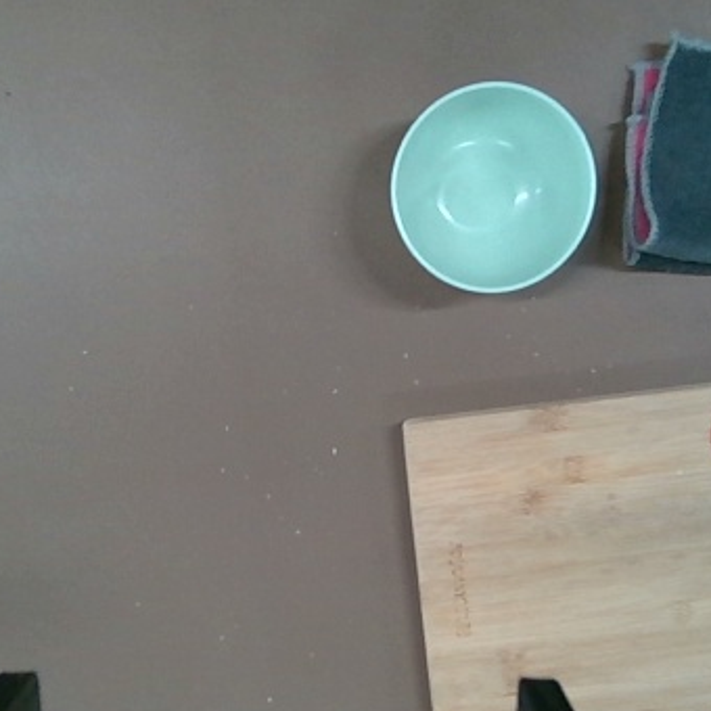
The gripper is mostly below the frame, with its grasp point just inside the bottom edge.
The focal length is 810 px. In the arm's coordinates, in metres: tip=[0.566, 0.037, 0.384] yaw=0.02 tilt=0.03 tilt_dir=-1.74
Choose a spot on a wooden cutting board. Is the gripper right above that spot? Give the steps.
Wooden cutting board: at (592, 555)
Going straight down, the gripper lands at: (321, 407)
Error right in the image ≈ 0.182 m
Error up in the image ≈ -0.102 m
Image right, in the arm's axes = (cos(yaw), sin(yaw)) = (cos(0.02), sin(0.02)) = (1.000, 0.020)
Image up, in the arm's axes = (-sin(yaw), cos(yaw)) = (-0.020, 1.000)
Move = error right × image right + error up × image up = 0.182 × (1.000, 0.020) + (-0.102) × (-0.020, 1.000) = (0.184, -0.098) m
Target = tip + move = (0.566, 0.037) + (0.184, -0.098) = (0.750, -0.061) m
Length of the move = √(0.184² + (-0.098)²) = 0.208 m
Lined up (within 0.02 m)? 0.208 ≥ 0.02, so no
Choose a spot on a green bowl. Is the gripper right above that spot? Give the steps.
Green bowl: at (494, 164)
Going straight down, the gripper lands at: (321, 407)
Error right in the image ≈ 0.109 m
Error up in the image ≈ 0.154 m
Image right, in the arm's axes = (cos(yaw), sin(yaw)) = (cos(0.02), sin(0.02)) = (1.000, 0.020)
Image up, in the arm's axes = (-sin(yaw), cos(yaw)) = (-0.020, 1.000)
Move = error right × image right + error up × image up = 0.109 × (1.000, 0.020) + 0.154 × (-0.020, 1.000) = (0.106, 0.156) m
Target = tip + move = (0.566, 0.037) + (0.106, 0.156) = (0.672, 0.193) m
Length of the move = √(0.106² + 0.156²) = 0.189 m
Lined up (within 0.02 m)? 0.189 ≥ 0.02, so no
